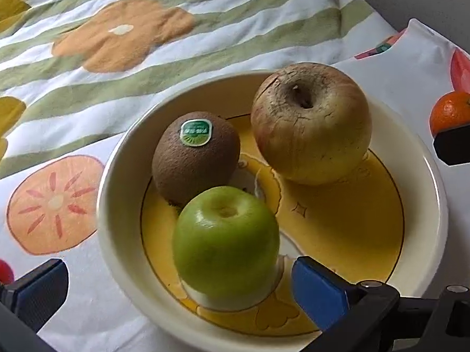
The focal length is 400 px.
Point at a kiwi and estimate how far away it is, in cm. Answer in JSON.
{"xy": [190, 164], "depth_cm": 22.1}
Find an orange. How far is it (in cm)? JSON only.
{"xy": [454, 109], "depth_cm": 16.2}
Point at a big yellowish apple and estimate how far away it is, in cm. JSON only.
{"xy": [311, 116], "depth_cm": 19.7}
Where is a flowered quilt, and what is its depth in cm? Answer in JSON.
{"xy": [46, 68], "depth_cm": 70.6}
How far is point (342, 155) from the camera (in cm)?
19.8
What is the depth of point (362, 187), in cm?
23.0
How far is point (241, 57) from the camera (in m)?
0.642
